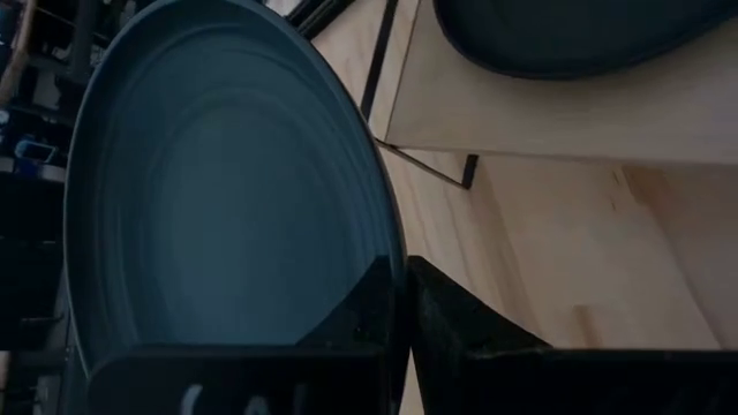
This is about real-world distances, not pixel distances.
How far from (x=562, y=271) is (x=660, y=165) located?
0.17 metres

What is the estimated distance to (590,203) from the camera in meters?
0.33

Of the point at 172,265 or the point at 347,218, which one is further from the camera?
the point at 172,265

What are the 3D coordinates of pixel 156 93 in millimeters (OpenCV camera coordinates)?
(-94, -51, 161)

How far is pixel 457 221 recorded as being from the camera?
40.6 centimetres

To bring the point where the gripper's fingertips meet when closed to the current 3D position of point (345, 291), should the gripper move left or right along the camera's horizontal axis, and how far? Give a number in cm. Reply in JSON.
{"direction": "left", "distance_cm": 1.9}

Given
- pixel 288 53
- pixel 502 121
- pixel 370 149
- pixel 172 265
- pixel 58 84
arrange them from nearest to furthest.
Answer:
pixel 370 149
pixel 288 53
pixel 172 265
pixel 502 121
pixel 58 84

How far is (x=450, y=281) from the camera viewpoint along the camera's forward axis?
8.6 cm

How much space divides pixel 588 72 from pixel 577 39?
27mm

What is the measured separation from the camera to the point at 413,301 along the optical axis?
90 millimetres

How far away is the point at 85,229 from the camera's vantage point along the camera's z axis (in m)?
0.19

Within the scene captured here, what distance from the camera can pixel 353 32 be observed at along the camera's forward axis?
1.900ft

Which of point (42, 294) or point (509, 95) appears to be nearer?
point (509, 95)

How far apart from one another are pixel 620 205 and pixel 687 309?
9.0 cm

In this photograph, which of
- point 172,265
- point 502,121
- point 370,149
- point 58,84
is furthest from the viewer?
point 58,84

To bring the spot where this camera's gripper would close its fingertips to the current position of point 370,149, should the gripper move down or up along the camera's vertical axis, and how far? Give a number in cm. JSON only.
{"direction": "up", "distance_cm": 3.6}

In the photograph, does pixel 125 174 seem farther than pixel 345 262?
Yes

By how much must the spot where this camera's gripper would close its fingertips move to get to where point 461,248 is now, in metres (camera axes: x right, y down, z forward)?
(0.086, 0.020, 0.287)

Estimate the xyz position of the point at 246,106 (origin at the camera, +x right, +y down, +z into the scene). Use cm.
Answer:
(-4.8, -4.0, 14.2)

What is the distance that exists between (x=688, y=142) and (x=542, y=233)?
0.604 feet

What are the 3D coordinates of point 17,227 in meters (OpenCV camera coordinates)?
(-3.268, 0.150, 3.411)

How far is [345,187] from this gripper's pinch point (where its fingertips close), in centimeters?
3.5

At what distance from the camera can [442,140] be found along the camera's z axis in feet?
0.85

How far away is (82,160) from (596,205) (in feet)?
1.21

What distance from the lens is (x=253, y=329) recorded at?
0.15 m

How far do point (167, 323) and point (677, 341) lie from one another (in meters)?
0.34

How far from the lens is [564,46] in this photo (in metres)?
0.20
